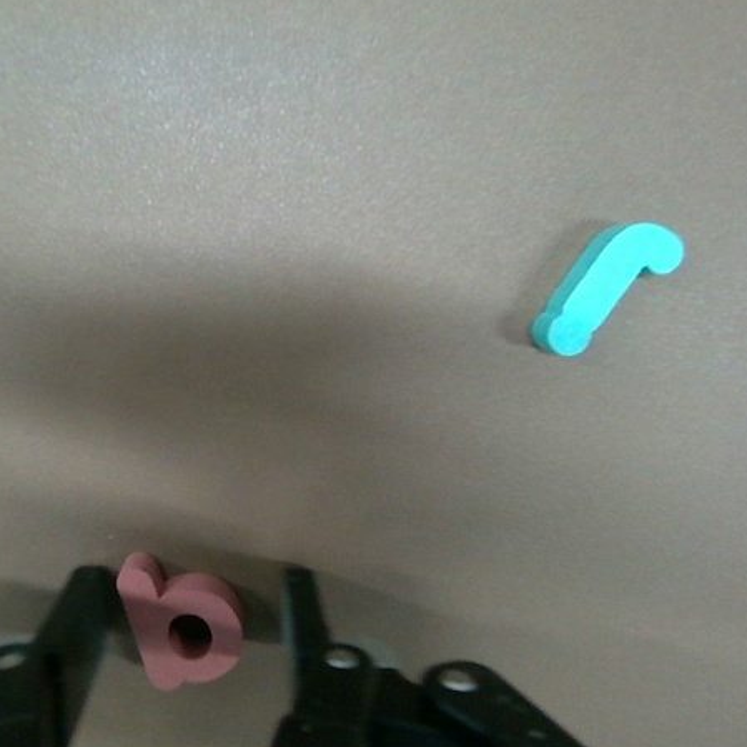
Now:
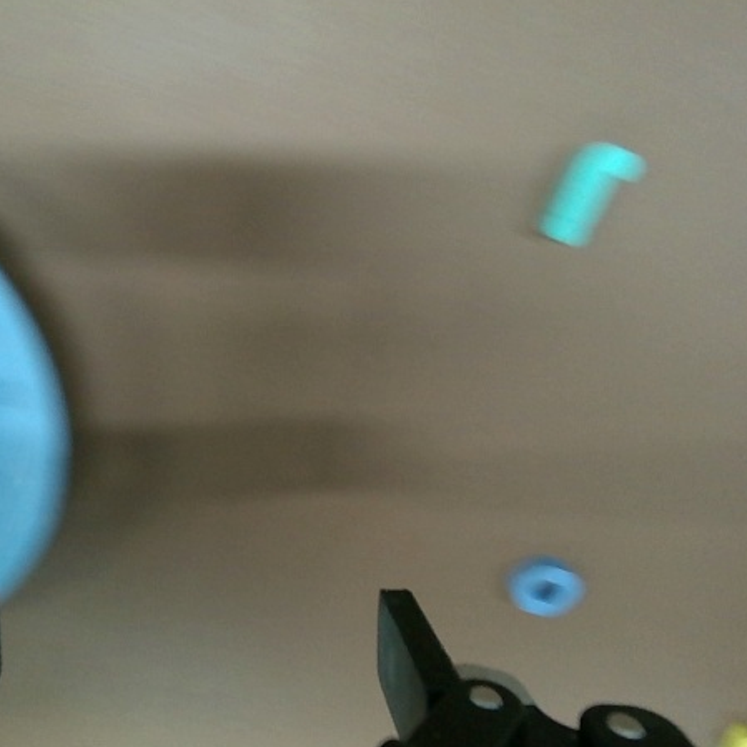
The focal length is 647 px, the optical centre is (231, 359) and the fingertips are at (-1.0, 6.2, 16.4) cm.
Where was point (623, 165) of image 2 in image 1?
[654, 249]
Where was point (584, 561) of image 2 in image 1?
out of view
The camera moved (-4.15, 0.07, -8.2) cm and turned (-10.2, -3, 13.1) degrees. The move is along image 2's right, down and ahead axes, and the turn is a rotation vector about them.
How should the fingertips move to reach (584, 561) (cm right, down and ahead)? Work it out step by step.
Match in image 1: out of view, so can't triangulate
Depth by eye ≈ 27.0 cm
Right of the camera ≈ 14.9 cm
Down from the camera ≈ 8.5 cm
Offset = (right, down, depth) - fingertips = (14.9, 8.5, 27.0) - (-1.0, 6.2, 16.4) = (15.9, 2.3, 10.6) cm
Between the fingers? no
